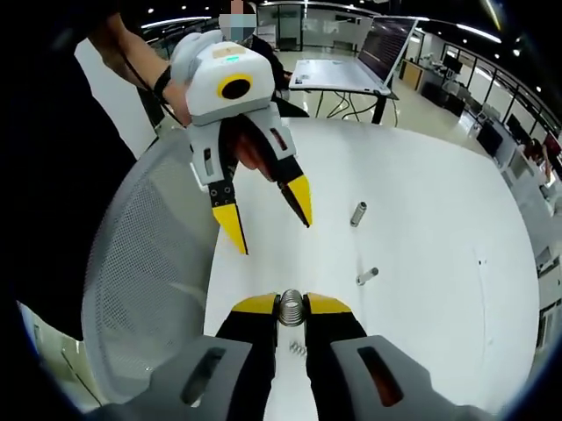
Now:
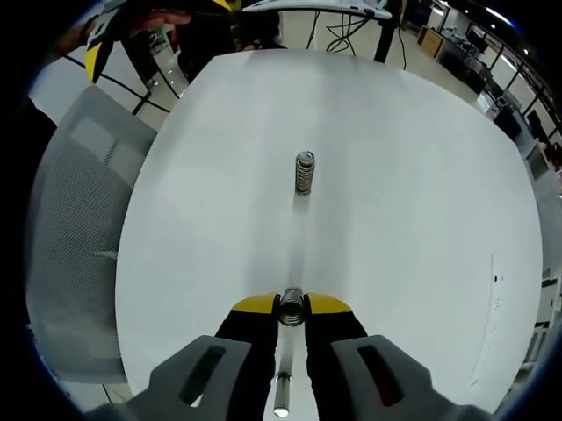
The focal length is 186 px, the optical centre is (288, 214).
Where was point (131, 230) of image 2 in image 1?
[227, 256]
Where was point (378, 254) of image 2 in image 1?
[398, 254]
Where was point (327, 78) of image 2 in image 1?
[349, 146]
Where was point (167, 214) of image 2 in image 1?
[266, 243]
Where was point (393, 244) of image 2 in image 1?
[406, 247]
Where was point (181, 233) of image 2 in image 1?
[281, 254]
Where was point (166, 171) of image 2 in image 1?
[255, 213]
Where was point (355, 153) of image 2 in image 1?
[376, 200]
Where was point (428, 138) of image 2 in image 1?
[418, 181]
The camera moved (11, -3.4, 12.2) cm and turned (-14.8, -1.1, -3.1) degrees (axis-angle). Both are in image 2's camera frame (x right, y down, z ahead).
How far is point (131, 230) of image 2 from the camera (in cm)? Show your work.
Match in image 1: (227, 256)
Lens distortion: too large to triangulate
Depth ≈ 17.9 cm
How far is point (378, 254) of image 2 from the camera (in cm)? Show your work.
Match in image 1: (398, 254)
Lens distortion: too large to triangulate
Depth ≈ 16.8 cm
